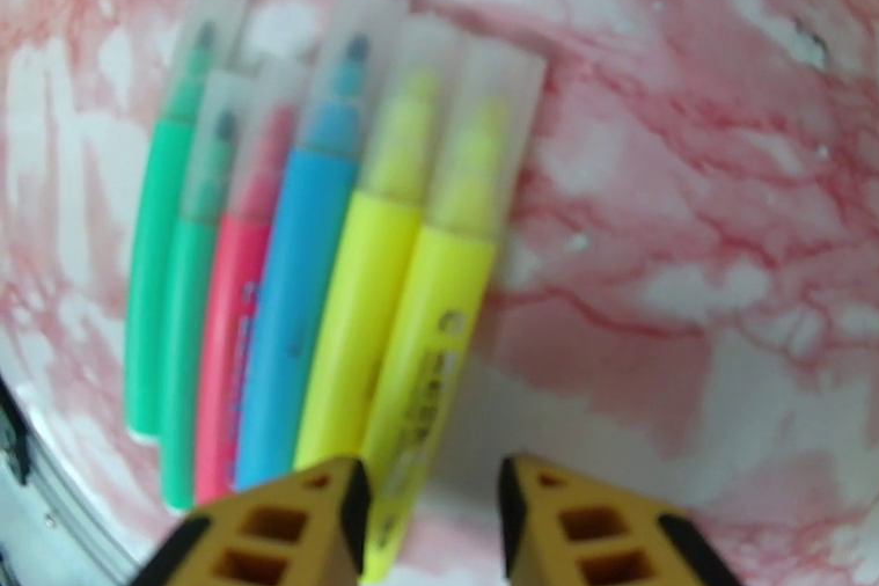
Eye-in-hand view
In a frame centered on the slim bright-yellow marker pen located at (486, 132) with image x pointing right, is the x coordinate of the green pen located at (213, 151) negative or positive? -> negative
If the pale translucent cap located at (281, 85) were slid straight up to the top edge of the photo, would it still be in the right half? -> no
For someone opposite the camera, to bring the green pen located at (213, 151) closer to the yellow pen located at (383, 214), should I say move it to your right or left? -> left
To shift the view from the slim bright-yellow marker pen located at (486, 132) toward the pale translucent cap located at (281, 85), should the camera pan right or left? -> left
